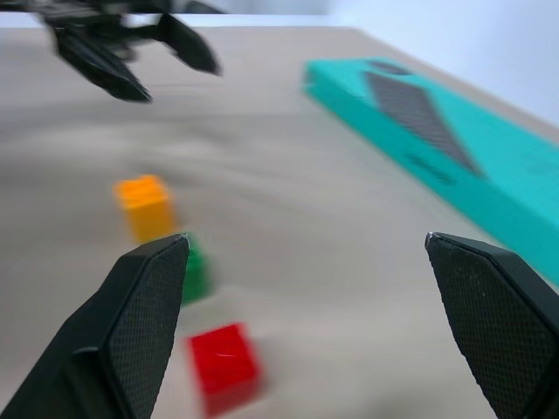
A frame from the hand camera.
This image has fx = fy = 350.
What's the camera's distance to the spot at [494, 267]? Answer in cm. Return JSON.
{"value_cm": 7.2}
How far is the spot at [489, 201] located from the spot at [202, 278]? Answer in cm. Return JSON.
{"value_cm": 26.1}
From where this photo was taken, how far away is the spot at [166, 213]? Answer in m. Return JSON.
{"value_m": 0.239}
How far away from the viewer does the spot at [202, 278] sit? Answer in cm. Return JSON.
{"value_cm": 21.5}
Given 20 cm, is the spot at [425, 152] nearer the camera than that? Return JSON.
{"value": false}
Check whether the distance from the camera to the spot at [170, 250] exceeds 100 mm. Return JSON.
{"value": false}
